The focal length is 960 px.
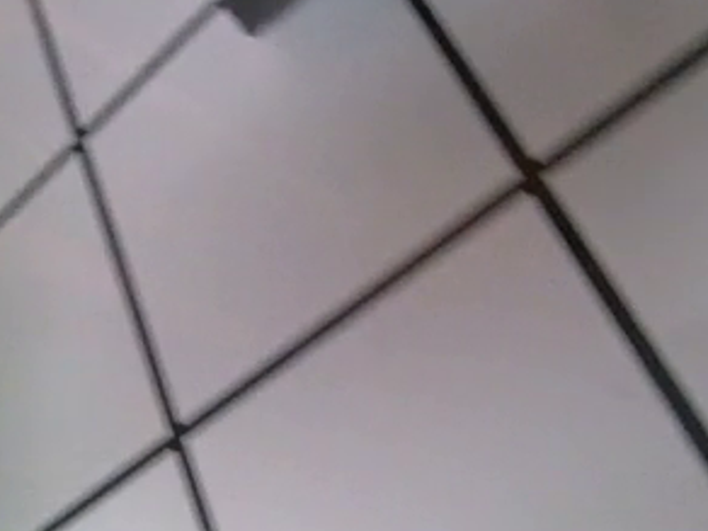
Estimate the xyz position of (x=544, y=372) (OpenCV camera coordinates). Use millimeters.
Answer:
(34, 20, 179)

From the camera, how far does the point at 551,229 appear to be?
18.7 centimetres

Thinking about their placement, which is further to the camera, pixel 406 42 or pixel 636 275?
pixel 406 42

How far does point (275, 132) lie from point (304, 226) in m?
0.027

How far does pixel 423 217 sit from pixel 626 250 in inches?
1.68

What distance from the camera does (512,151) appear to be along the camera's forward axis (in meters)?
0.196

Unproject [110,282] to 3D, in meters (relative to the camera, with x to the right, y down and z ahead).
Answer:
(-0.065, 0.004, 0.250)

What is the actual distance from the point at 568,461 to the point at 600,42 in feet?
0.260

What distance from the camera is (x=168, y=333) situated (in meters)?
0.233

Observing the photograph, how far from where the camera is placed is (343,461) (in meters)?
0.197

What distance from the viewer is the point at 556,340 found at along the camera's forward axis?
7.07 inches

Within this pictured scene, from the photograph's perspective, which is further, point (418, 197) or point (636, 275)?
point (418, 197)

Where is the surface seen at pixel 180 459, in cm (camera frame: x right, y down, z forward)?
(-4.1, 4.6, 22.0)

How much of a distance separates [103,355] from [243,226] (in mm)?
53

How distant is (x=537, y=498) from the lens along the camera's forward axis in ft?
0.569

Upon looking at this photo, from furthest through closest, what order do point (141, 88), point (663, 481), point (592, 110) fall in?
point (141, 88), point (592, 110), point (663, 481)

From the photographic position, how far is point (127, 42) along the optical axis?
0.273m

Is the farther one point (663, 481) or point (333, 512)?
point (333, 512)

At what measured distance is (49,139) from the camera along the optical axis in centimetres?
28.1

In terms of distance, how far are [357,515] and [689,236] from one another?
80 millimetres

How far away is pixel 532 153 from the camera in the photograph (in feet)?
0.634

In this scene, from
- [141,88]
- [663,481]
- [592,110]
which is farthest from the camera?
[141,88]
